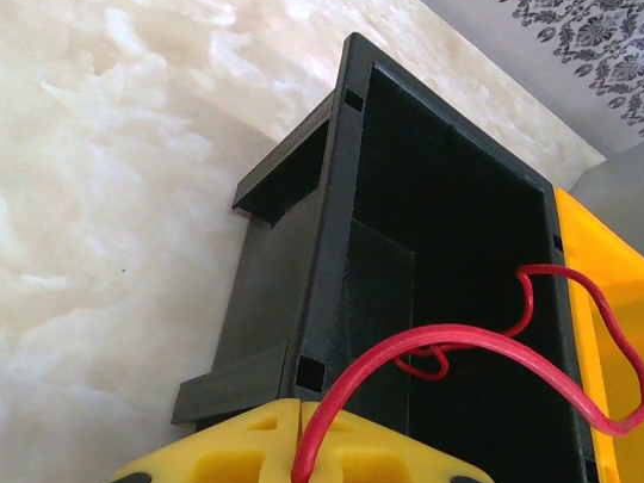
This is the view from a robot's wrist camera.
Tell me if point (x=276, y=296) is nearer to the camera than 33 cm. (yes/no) yes
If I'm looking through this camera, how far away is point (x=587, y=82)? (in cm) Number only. 47.1
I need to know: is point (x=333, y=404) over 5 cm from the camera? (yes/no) yes
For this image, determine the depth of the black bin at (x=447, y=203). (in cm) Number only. 22.5
